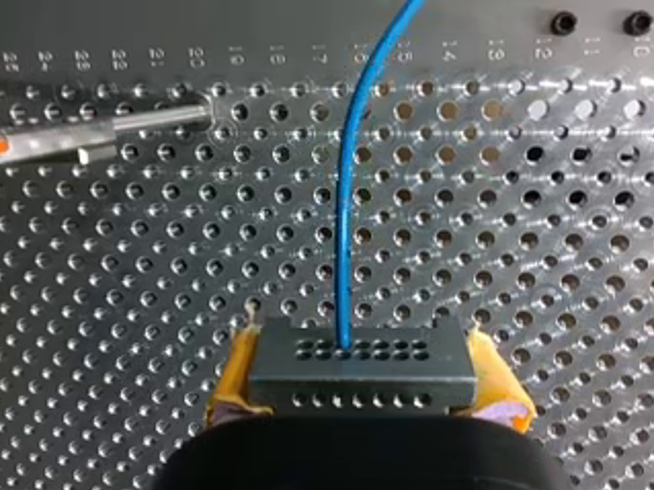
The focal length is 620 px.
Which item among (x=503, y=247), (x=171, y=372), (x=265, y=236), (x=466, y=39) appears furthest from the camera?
(x=171, y=372)

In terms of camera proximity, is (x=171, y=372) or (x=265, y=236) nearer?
(x=265, y=236)

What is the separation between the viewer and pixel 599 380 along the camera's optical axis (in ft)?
0.988

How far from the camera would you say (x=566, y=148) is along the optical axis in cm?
27.6

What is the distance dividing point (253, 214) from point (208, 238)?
2.9cm

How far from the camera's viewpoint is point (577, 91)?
26.9 centimetres

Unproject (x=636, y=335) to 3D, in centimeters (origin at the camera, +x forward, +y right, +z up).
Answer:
(29.1, 14.9, -4.3)

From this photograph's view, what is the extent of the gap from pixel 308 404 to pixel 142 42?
24.9 centimetres

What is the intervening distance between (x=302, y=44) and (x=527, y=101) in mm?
106

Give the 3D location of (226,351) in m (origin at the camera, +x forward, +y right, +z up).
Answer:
(0.342, -0.055, -0.059)

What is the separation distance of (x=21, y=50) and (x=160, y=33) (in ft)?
0.249

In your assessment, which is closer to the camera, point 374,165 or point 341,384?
point 341,384

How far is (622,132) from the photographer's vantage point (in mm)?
269

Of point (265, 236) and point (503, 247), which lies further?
point (265, 236)

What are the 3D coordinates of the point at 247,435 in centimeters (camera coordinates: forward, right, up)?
(8.2, -1.1, -2.5)

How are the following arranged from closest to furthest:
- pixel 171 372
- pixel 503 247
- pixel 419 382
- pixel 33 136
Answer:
1. pixel 419 382
2. pixel 33 136
3. pixel 503 247
4. pixel 171 372

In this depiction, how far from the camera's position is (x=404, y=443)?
0.262ft

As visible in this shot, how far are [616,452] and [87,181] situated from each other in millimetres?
310

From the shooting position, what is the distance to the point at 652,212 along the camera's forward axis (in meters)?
0.275

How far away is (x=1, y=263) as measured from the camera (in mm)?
358

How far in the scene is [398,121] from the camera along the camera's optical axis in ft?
0.948

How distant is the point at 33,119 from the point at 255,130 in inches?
4.68

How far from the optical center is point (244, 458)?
3.05 inches
